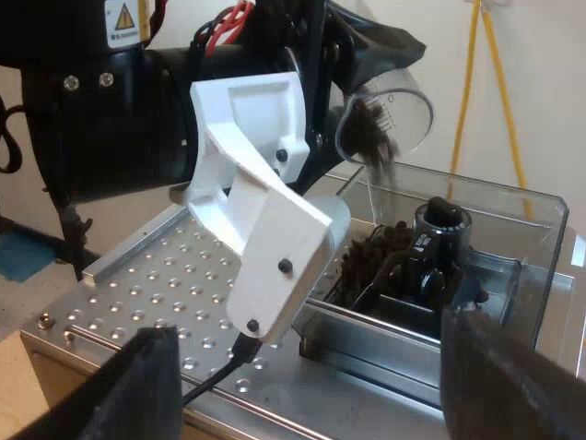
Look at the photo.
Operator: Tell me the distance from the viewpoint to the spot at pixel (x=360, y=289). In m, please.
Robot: 0.350
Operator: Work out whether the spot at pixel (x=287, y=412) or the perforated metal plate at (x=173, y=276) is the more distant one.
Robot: perforated metal plate at (x=173, y=276)
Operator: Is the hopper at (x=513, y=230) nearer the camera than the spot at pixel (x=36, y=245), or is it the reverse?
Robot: hopper at (x=513, y=230)
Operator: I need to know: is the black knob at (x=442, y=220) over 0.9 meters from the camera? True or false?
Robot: False
